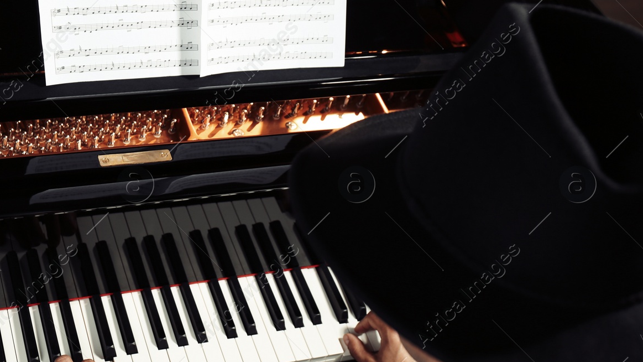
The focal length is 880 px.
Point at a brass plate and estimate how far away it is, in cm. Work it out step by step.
Pixel: (135, 158)
Endpoints: (98, 160), (172, 155)
Apparent span = √((172 - 98)² + (160 - 155)²) = 74 px
True span ≈ 5.7 cm
Distance from the camera = focal length · true span / apparent span = 880 · 5.7 / 74 = 67.8 cm
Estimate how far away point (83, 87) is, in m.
0.672
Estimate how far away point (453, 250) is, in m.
0.479
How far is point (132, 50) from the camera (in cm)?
65.7
